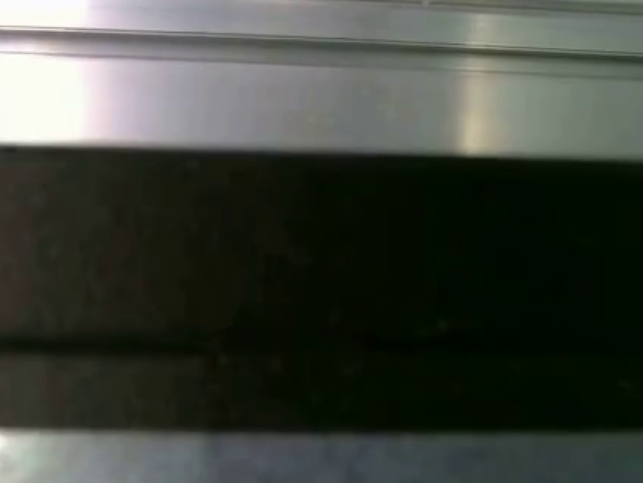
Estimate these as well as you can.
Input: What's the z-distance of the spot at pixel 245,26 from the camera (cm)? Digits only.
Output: 18.7
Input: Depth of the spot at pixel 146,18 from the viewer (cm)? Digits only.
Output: 18.3
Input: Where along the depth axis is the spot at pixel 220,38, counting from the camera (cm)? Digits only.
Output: 18.7
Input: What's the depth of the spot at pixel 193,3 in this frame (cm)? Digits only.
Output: 18.4
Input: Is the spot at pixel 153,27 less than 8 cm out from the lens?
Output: No
